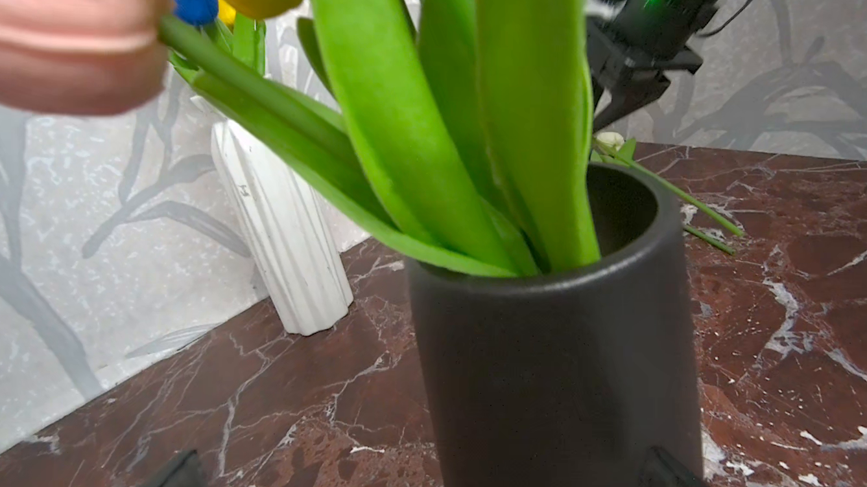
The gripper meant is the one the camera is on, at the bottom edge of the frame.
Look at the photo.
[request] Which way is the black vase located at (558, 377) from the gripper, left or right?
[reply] right
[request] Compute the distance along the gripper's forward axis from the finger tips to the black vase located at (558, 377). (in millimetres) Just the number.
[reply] 7
